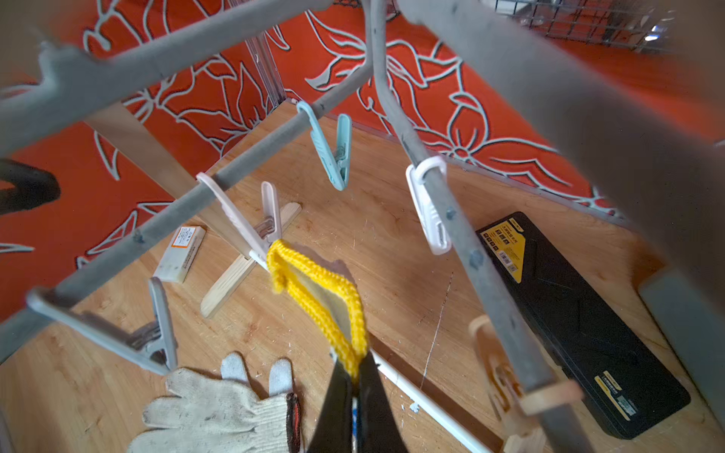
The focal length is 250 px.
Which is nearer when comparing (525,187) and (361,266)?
(361,266)

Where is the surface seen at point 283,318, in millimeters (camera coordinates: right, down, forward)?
(-108, 136, 380)

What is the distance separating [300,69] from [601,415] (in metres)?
0.728

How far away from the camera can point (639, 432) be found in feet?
0.824

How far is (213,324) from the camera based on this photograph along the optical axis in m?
0.390

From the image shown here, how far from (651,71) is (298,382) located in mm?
537

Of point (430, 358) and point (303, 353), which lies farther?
point (303, 353)

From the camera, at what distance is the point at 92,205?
48.1 centimetres

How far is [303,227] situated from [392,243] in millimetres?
162

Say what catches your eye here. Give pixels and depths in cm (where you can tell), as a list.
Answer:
- pale pink clip (240, 219)
- black case (568, 313): 31.1 cm

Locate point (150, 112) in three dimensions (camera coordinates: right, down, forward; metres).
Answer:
(-0.402, -0.198, 0.497)

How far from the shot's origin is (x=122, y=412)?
347 millimetres

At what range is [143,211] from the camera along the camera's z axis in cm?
55.6

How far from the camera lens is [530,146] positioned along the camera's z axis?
0.409 meters

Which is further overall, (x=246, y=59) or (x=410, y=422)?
(x=246, y=59)

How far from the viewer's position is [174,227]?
137 mm

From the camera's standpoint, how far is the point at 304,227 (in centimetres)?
45.8

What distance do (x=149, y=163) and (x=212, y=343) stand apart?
0.260 metres
